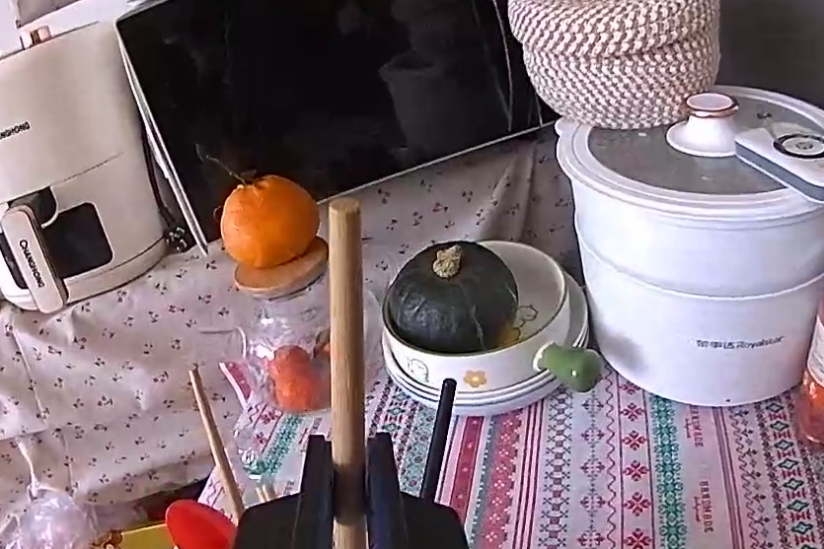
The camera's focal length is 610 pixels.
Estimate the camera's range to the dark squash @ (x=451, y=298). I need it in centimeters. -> Looks like 44.3 centimeters.
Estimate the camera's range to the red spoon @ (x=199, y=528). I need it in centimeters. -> Looks like 23.9 centimeters.
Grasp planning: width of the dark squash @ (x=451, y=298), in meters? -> Roughly 0.102 meters.
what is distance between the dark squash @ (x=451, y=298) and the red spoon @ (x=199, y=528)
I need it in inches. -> Estimated: 10.5 inches.
